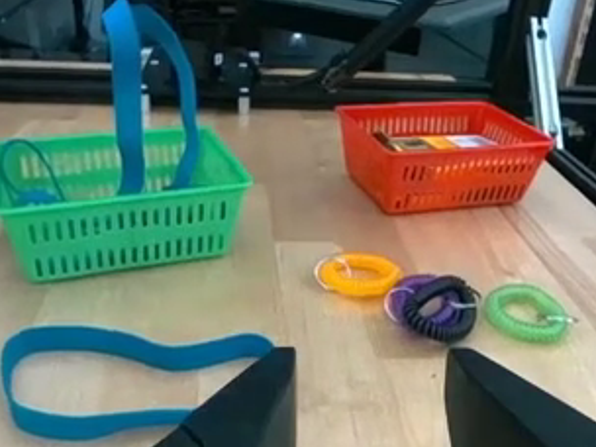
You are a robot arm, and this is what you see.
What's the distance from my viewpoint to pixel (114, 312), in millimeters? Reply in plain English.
The camera is 394 mm from pixel (114, 312).
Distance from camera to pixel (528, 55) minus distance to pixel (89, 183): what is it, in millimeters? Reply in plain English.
271 mm more distance.
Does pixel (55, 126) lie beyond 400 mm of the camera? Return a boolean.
true
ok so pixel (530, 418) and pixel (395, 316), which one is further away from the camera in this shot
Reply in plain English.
It would be pixel (395, 316).
